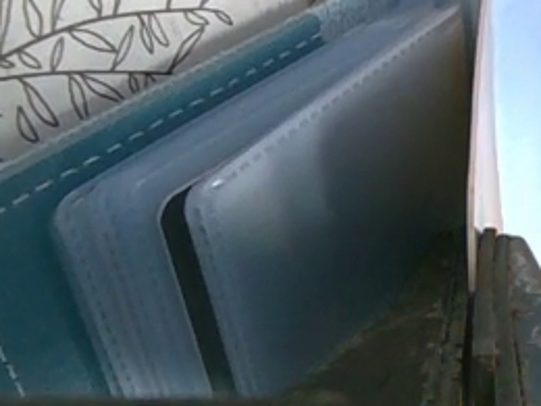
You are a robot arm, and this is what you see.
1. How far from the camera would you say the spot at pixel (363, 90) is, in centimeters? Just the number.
12.5
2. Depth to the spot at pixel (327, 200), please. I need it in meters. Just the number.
0.127
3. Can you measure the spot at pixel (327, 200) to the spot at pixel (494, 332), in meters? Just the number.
0.039
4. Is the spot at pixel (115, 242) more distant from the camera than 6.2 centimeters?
yes
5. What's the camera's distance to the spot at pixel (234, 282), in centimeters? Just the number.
11.9
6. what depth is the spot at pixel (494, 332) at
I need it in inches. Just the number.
3.7
